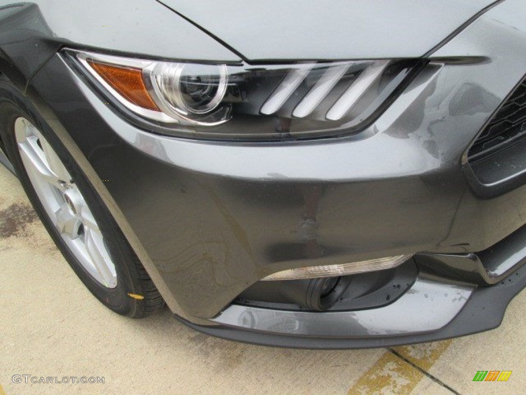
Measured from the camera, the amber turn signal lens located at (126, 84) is 1.4 m away.
